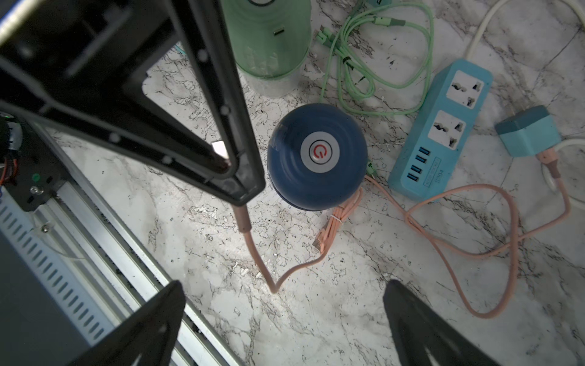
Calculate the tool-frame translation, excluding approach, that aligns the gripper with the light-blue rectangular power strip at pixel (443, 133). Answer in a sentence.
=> To aim the arm at the light-blue rectangular power strip at pixel (443, 133), jog it 7.2 inches right and 1.0 inches up.
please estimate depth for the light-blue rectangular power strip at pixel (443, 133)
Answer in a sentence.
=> In this image, the depth of the light-blue rectangular power strip at pixel (443, 133) is roughly 9.3 inches.
